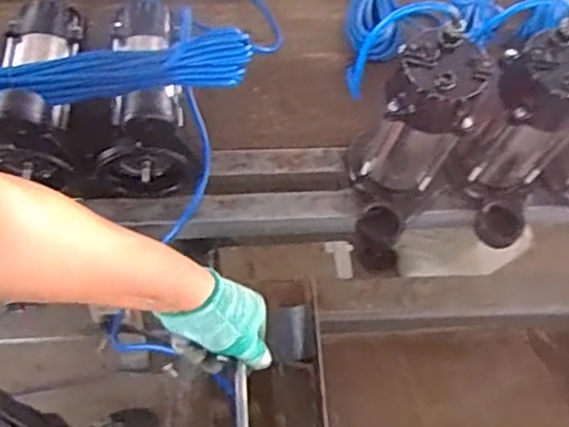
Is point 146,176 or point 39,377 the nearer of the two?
point 146,176

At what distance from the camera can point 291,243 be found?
1491 mm

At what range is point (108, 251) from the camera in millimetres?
504

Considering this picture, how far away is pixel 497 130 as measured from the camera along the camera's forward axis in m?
0.76

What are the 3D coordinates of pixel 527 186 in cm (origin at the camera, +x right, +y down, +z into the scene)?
(30.2, -3.4, 80.5)

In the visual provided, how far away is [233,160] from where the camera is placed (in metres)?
0.81

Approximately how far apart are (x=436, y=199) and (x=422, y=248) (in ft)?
2.37

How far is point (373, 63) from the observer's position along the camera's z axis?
87.8 cm

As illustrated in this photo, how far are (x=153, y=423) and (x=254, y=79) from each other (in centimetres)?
81.7

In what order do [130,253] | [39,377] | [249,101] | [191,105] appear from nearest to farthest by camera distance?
1. [130,253]
2. [191,105]
3. [249,101]
4. [39,377]

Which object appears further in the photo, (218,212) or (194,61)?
(218,212)

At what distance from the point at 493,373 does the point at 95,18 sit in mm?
719

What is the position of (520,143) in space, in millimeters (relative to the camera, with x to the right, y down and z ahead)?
(271, -81, 740)

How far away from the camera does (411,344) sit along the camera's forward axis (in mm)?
882

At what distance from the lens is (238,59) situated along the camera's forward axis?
2.326 feet

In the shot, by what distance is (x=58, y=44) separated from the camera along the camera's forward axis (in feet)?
2.48

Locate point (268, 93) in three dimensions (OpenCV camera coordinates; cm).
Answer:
(-2.2, -16.2, 86.0)

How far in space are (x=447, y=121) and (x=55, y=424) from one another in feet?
1.97

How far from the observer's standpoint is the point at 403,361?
34.11 inches

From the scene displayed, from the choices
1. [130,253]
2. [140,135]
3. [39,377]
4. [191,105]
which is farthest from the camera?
[39,377]

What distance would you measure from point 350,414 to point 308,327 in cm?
15.9

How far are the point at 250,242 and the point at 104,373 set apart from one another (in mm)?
429

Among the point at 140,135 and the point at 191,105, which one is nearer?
the point at 140,135
